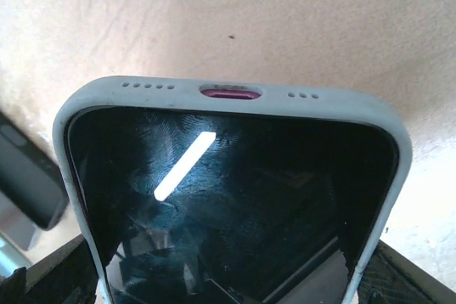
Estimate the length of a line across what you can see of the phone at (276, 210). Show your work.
Physical span ≈ 7.6 cm
Endpoints: (74, 209), (389, 212)
Apparent span = √((389 − 74)² + (212 − 209)²) = 315 px
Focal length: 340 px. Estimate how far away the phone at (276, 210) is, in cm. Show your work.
Depth = focal length × physical span ÷ apparent span = 340 × 7.6 ÷ 315 = 8.2 cm
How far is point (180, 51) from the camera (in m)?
0.13
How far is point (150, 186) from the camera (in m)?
0.08
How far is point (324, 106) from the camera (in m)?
0.07
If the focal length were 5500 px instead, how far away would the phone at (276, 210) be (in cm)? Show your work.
Depth = focal length × physical span ÷ apparent span = 5500 × 7.6 ÷ 315 = 132.7 cm
